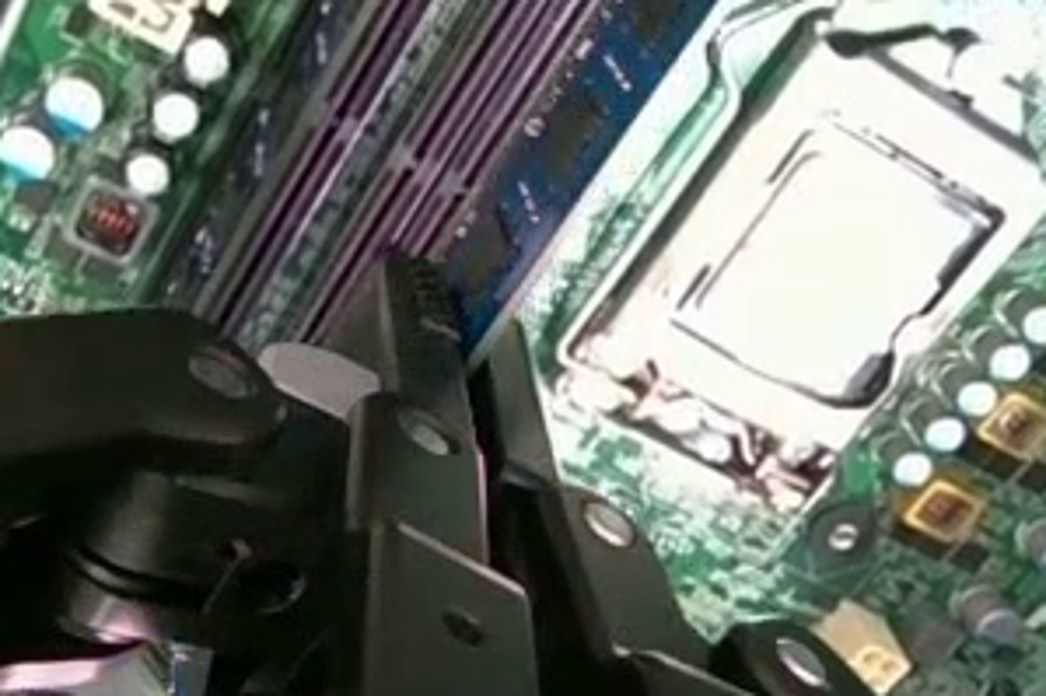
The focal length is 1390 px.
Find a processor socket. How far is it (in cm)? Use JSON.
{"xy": [844, 218], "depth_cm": 19.9}
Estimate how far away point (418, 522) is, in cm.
11.2
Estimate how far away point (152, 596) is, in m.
0.113
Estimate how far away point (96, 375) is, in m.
0.109
